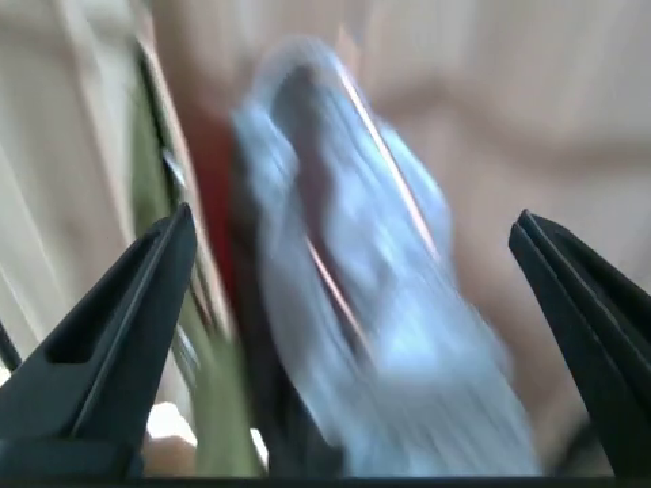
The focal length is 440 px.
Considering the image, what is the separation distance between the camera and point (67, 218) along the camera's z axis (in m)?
0.690

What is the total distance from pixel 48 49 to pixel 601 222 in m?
0.625

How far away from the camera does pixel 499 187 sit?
452 millimetres

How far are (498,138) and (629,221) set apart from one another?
142 mm

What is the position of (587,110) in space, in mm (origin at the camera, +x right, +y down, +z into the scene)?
(226, -115, 378)

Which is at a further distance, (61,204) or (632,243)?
(61,204)

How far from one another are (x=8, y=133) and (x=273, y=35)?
413 millimetres

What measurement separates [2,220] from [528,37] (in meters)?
0.763

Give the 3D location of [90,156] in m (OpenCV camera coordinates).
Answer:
(-0.323, -0.120, 0.604)

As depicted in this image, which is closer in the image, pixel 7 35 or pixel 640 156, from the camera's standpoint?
pixel 640 156

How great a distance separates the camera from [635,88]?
0.351 meters

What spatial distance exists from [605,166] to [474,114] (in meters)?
0.125

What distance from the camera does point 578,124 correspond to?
0.387m

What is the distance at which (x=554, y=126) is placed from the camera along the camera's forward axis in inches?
15.68

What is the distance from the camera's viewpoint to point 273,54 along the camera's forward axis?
0.427 meters

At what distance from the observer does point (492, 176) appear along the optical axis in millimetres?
447

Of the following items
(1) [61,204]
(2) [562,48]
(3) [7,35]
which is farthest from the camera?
(1) [61,204]

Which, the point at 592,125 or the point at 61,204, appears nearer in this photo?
the point at 592,125

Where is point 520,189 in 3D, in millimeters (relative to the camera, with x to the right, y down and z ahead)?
(196, -55, 446)

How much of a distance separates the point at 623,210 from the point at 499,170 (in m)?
0.115

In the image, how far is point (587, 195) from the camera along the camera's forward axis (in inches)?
16.43

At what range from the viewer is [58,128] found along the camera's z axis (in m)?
0.582

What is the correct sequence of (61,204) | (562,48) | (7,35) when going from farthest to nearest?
(61,204) → (7,35) → (562,48)
